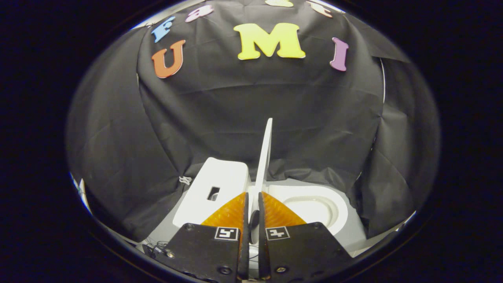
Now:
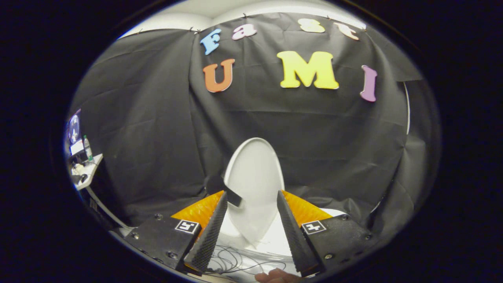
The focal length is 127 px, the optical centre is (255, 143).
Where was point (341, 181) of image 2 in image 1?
[316, 151]
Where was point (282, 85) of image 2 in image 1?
[240, 57]
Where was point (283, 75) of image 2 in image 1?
[241, 47]
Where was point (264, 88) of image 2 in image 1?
[220, 63]
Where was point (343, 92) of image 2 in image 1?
[311, 61]
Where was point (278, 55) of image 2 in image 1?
[235, 28]
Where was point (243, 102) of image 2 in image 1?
[197, 81]
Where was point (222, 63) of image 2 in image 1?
[172, 47]
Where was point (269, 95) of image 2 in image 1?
[226, 70]
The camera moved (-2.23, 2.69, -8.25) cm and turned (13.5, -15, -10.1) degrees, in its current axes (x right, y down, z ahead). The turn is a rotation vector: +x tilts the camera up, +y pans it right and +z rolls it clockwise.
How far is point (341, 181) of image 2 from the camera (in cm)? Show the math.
In image 1: (316, 151)
Lens distortion: too large to triangulate
Estimated depth ≈ 86.7 cm
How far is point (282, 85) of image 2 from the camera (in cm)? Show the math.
In image 1: (240, 57)
Lens distortion: too large to triangulate
Estimated depth ≈ 77.8 cm
